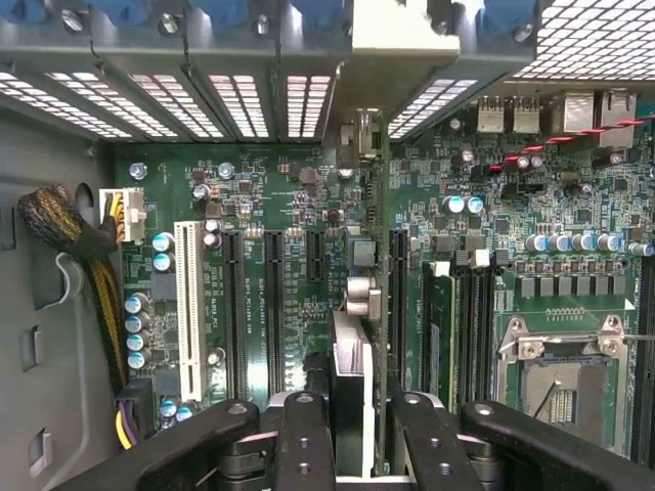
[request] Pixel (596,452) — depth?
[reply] 0.083 m
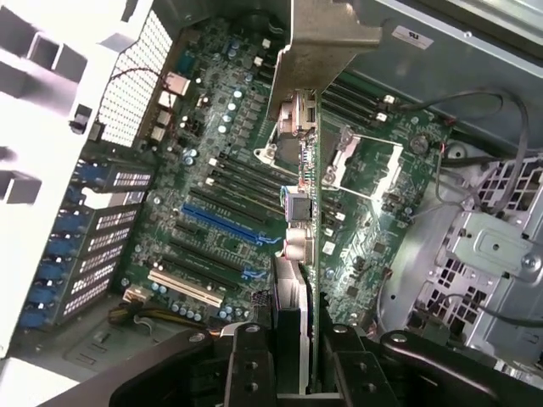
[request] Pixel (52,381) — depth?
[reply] 0.235 m
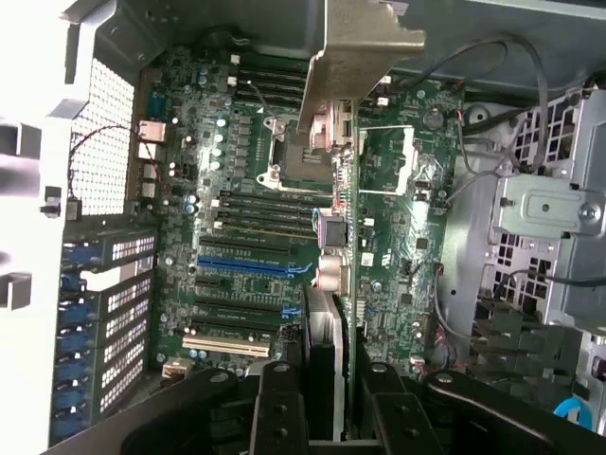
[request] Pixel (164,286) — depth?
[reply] 0.376 m
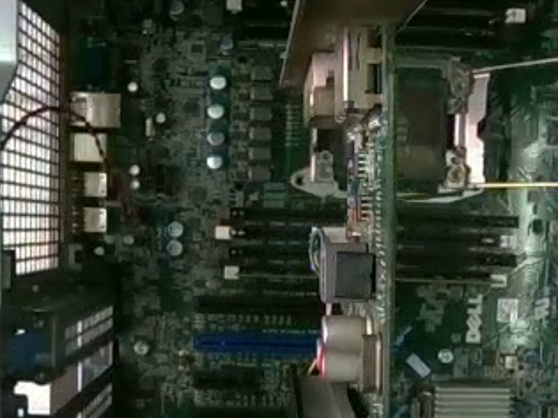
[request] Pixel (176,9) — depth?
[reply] 0.370 m
